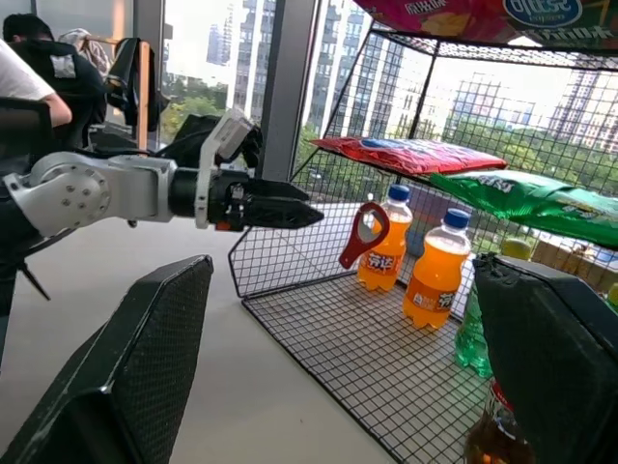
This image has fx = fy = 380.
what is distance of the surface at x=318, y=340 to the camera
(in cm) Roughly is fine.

That's 43 cm.

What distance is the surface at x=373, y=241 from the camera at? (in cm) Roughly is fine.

Estimated at 42 cm.

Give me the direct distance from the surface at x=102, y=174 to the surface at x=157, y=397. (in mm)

300 mm or so.

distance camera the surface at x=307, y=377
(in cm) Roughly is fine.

38 cm, roughly.

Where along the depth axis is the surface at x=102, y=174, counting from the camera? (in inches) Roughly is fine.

Around 13 in.

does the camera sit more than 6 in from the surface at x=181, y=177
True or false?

True

